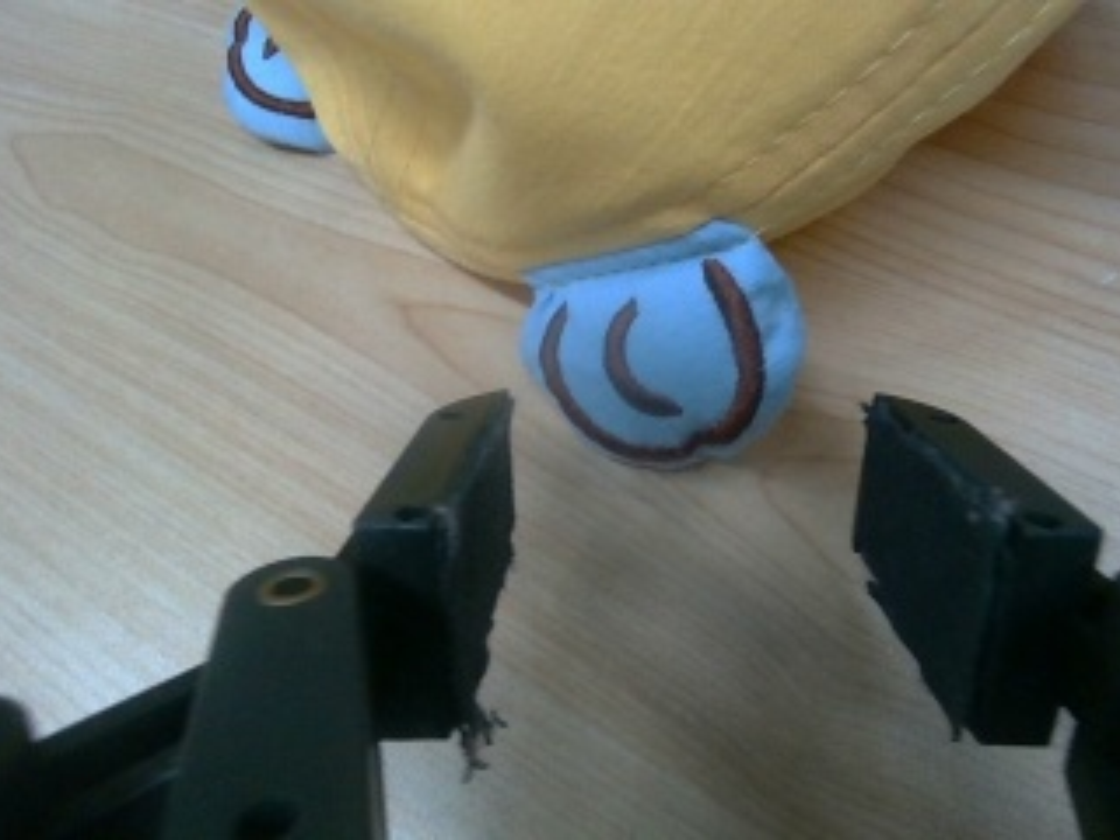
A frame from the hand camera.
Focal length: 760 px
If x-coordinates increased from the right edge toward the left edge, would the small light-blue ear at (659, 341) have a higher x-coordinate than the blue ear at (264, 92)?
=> no
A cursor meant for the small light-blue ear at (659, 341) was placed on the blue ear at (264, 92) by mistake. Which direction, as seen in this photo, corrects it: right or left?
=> right
